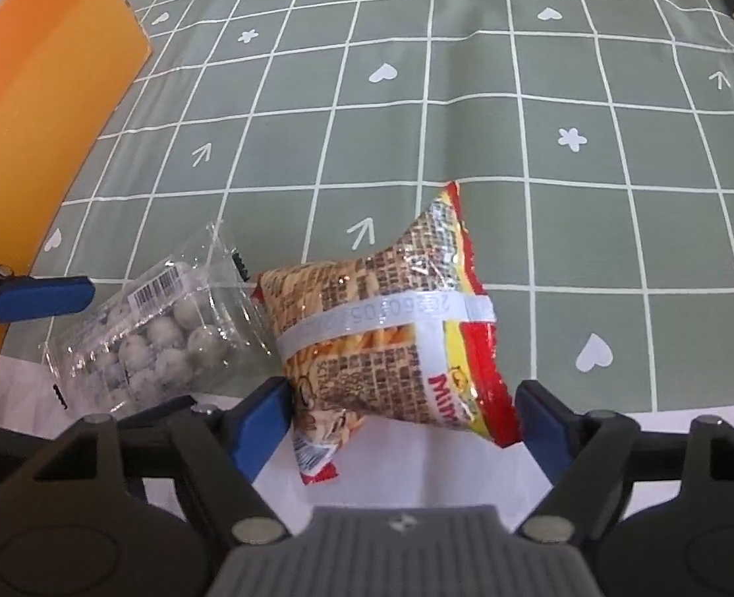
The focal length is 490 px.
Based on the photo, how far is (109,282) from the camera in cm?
22.7

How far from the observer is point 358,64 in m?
0.246

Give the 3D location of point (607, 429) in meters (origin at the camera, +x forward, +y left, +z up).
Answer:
(0.083, -0.045, -0.025)

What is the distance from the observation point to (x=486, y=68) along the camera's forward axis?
0.225 m

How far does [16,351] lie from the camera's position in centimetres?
22.6

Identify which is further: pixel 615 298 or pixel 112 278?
pixel 112 278

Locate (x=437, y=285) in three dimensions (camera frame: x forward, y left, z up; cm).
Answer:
(12.3, -1.8, 0.3)

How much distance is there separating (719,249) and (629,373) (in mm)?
71

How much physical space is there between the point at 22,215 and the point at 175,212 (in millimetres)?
102

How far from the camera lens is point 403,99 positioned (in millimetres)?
229

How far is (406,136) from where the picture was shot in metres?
0.220

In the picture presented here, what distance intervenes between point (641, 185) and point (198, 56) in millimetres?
271

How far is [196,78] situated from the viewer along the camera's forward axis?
272 millimetres

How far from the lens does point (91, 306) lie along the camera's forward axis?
0.223 metres

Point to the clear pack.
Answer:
(149, 335)

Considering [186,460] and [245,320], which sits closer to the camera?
[186,460]

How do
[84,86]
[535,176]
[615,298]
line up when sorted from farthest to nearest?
[84,86] > [535,176] > [615,298]

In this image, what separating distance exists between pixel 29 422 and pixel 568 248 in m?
0.271
